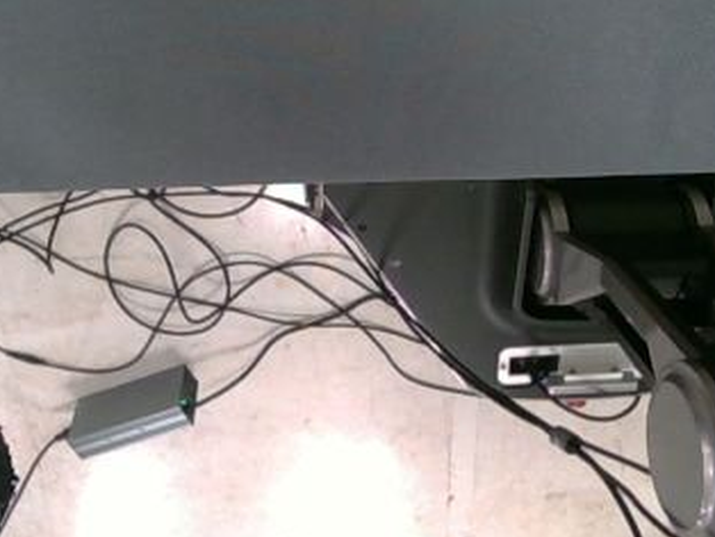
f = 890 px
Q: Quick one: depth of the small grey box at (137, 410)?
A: It's 1.424 metres away.
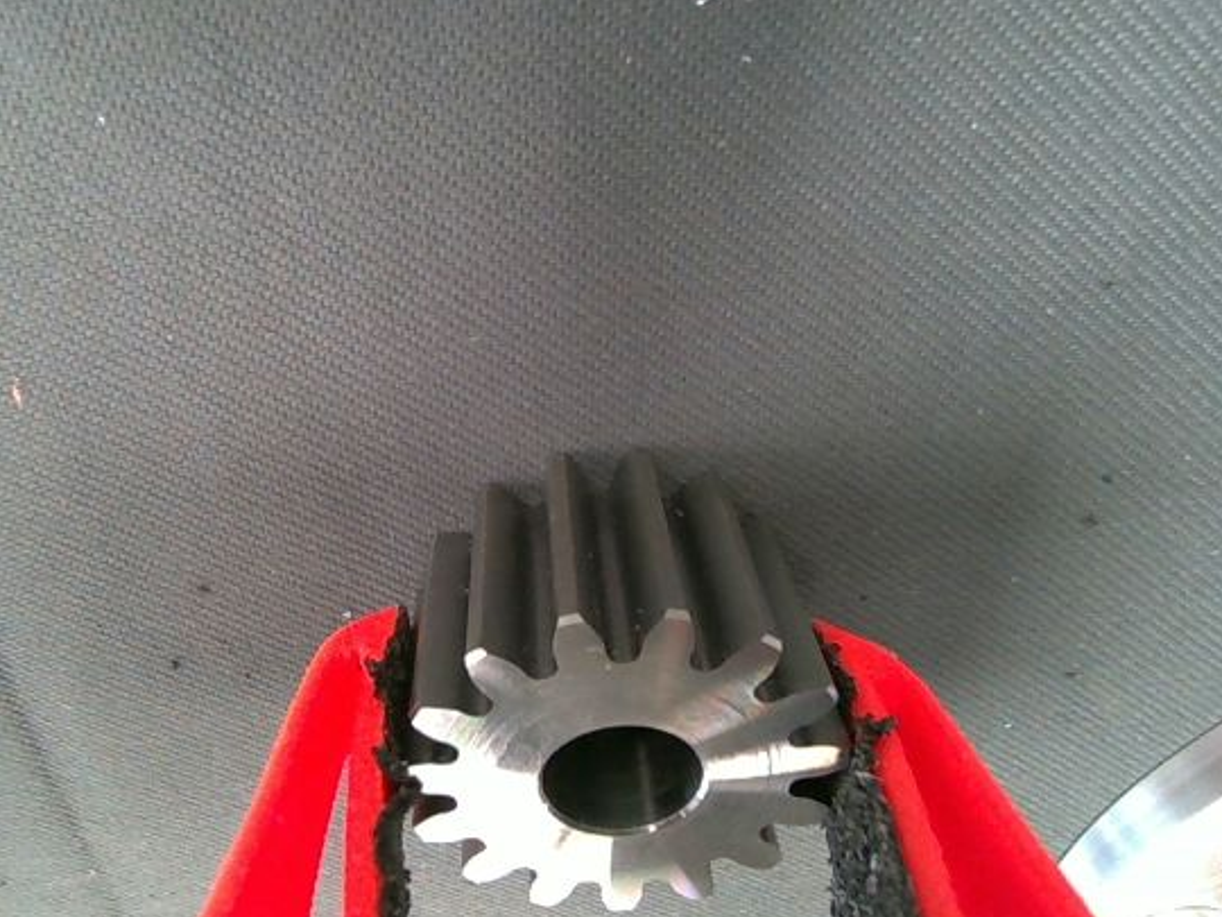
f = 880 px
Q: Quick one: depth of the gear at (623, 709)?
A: It's 0.075 metres away.
